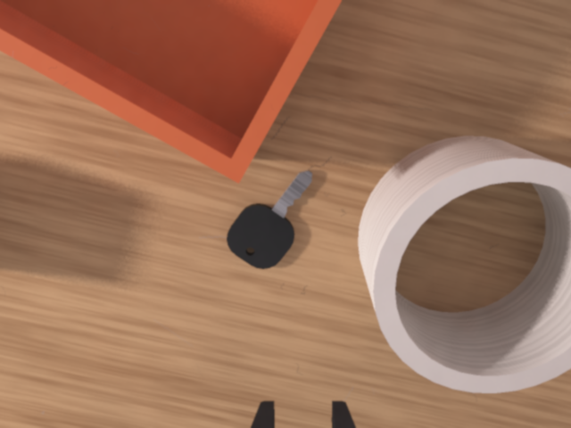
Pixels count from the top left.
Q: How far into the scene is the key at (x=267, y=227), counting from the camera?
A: 21.3 centimetres
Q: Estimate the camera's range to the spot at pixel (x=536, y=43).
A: 18.9 centimetres
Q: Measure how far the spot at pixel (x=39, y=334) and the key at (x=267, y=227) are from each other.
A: 12.6 centimetres
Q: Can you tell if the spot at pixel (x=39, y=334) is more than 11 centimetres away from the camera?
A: yes
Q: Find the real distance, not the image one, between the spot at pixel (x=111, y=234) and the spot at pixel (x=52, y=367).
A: 8.1 centimetres
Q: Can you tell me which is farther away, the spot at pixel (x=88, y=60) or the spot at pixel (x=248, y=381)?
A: the spot at pixel (x=248, y=381)
